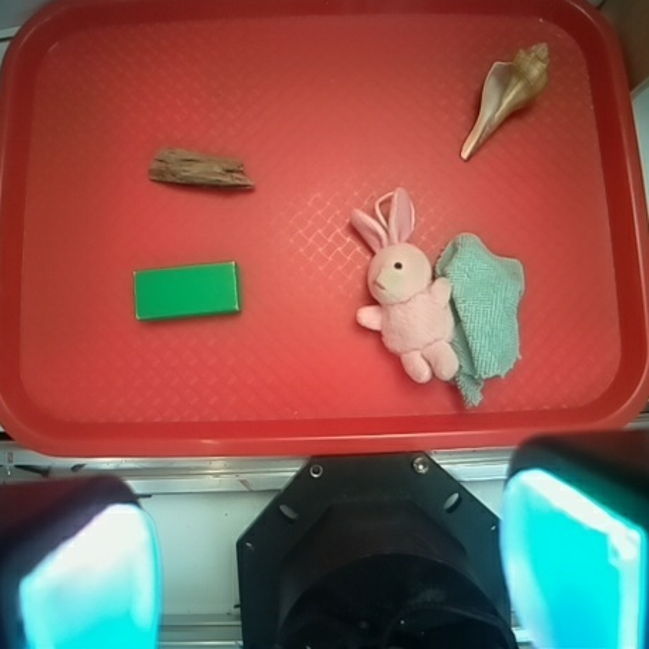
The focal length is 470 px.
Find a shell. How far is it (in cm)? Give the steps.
Position in the image: (504, 99)
Endpoints: (485, 80), (514, 112)
Size in pixels = sqrt((514 - 485)^2 + (112 - 80)^2) = 43 px
Physical size ≈ 2.9 cm
Distance from the camera = focal length * physical size / size in pixels = 470 * 2.9 / 43 = 31.7 cm
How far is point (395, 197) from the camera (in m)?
0.288
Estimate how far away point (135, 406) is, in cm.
28.6
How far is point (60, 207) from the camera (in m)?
0.297
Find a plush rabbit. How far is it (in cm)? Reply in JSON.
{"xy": [402, 297], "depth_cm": 27.0}
